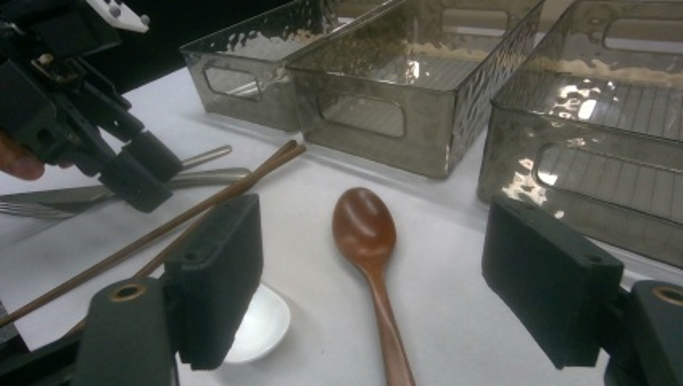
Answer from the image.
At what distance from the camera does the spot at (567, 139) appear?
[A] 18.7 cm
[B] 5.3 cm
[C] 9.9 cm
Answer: A
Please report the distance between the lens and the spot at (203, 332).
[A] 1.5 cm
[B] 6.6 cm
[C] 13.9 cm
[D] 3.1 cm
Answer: B
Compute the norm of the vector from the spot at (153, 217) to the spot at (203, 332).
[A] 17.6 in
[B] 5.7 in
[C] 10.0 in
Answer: C
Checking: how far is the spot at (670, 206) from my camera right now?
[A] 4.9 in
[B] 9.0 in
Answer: B
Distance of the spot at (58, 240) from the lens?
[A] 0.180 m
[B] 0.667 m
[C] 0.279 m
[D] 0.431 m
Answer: C
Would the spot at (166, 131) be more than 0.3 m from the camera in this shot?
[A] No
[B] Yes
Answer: B
